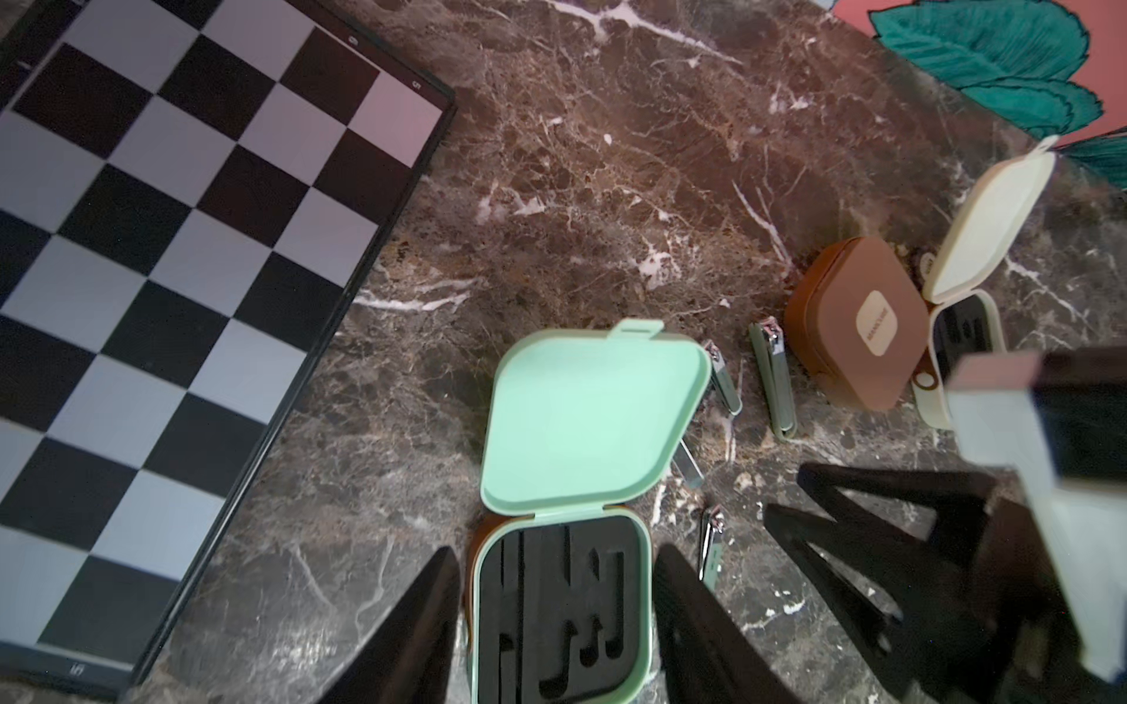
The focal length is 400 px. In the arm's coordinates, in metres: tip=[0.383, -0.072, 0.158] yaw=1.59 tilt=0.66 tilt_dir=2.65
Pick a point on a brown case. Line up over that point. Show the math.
Brown case: pixel (853, 324)
Where the gripper would land: (477, 474)
Gap right in the image ≈ 0.277 m
Gap up in the image ≈ 0.082 m
Image right, in the arm's axes = (cos(yaw), sin(yaw)) = (cos(1.59), sin(1.59)) = (-0.019, 1.000)
Image up, in the arm's axes = (-sin(yaw), cos(yaw)) = (-1.000, -0.019)
Move = gap right × image right + gap up × image up = 0.277 × (-0.019, 1.000) + 0.082 × (-1.000, -0.019) = (-0.087, 0.275) m
Target = tip + move = (0.383, -0.072) + (-0.087, 0.275) = (0.296, 0.203) m
Length of the move = √((-0.087)² + 0.275²) = 0.288 m
Lined up before the move (within 0.02 m)? 0.288 ≥ 0.02, so no
